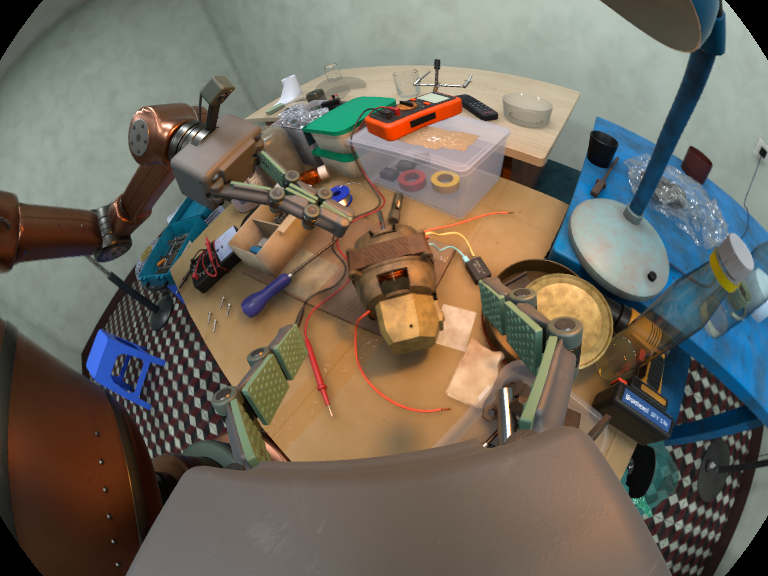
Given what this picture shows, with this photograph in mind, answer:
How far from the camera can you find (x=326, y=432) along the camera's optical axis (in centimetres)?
30.6

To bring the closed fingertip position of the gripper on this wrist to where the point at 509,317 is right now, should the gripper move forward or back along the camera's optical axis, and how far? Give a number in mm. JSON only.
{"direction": "back", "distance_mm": 46}

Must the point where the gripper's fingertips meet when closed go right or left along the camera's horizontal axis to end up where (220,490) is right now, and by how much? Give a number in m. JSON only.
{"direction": "left", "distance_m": 0.037}

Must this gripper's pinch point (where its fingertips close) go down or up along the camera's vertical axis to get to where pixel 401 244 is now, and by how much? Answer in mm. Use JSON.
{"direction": "up", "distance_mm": 72}

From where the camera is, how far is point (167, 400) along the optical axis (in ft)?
3.85

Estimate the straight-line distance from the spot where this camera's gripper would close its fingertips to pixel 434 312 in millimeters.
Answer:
129

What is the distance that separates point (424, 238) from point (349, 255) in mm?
89

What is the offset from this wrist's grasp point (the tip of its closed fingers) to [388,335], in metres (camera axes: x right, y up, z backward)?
(0.002, -0.026, -0.105)

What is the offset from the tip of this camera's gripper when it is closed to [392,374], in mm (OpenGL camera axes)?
(8, -88, -163)

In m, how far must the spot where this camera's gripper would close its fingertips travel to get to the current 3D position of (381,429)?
0.20

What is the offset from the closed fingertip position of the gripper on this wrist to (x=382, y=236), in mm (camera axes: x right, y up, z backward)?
(-5, 84, -146)

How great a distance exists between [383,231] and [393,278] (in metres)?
0.08

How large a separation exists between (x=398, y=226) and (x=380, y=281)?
2.88 inches

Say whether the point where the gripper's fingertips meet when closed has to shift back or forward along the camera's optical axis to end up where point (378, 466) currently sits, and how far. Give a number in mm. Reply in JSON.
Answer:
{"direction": "back", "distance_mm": 123}

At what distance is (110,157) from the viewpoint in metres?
1.30

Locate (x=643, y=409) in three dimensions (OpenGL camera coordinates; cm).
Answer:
(28.4, -13.3, -17.4)

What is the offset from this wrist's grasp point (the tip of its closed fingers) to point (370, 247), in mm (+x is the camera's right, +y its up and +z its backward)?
(-19, 69, -138)

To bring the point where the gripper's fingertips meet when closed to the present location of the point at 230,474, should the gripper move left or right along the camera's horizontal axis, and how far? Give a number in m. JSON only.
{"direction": "left", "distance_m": 0.037}

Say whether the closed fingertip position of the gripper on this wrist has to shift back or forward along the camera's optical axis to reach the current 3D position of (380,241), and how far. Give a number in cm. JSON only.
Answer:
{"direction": "forward", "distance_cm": 14.0}

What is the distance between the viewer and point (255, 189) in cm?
22.8
